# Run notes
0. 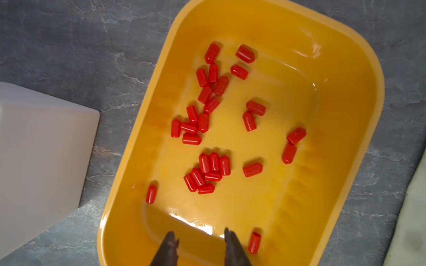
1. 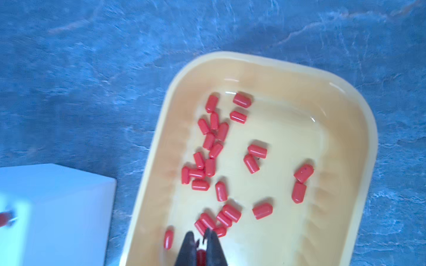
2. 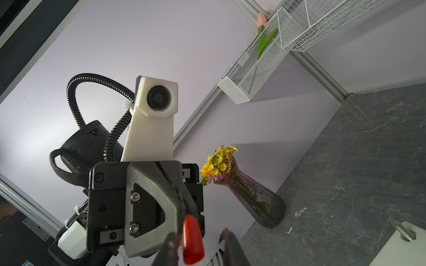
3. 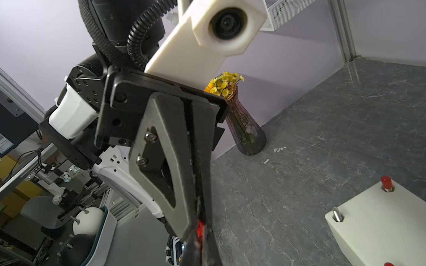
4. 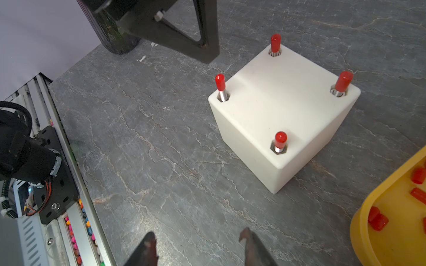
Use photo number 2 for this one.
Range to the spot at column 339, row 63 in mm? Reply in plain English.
The camera sees the spot at column 339, row 63 at a depth of 700 millimeters.
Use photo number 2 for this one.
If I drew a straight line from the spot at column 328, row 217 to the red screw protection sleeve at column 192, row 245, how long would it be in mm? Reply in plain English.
The distance of the spot at column 328, row 217 from the red screw protection sleeve at column 192, row 245 is about 495 millimeters.
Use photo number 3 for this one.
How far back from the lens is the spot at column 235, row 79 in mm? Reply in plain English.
The camera sees the spot at column 235, row 79 at a depth of 594 millimeters.
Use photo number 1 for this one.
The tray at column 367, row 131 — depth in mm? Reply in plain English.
The tray at column 367, row 131 appears at a camera distance of 148 millimeters.
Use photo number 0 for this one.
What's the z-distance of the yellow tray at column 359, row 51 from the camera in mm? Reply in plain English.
The distance from the camera to the yellow tray at column 359, row 51 is 156 millimeters.
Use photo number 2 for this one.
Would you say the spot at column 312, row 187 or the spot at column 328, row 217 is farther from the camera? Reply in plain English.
Depth comparison of the spot at column 312, row 187 and the spot at column 328, row 217: the farther is the spot at column 312, row 187.
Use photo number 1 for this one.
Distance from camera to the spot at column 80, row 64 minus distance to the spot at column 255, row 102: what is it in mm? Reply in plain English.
The camera's distance to the spot at column 80, row 64 is greater than its distance to the spot at column 255, row 102 by 44 millimeters.
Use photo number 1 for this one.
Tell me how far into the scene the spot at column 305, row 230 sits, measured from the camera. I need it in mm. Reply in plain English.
Seen from the camera, the spot at column 305, row 230 lies at a depth of 205 millimeters.
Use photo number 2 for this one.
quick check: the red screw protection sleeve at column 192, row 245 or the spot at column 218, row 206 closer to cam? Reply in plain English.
Of the red screw protection sleeve at column 192, row 245 and the spot at column 218, row 206, the shallower in depth is the red screw protection sleeve at column 192, row 245.
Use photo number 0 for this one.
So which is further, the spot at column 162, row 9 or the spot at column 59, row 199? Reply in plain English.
Of the spot at column 162, row 9 and the spot at column 59, row 199, the more distant from the viewpoint is the spot at column 162, row 9.
